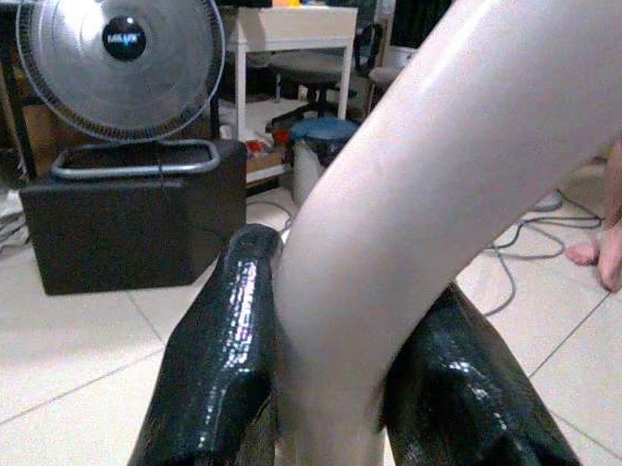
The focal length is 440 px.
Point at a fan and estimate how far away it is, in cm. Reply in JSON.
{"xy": [122, 36], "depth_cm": 90.6}
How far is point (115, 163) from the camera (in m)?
1.012
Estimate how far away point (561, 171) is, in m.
0.061
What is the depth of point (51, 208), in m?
0.943
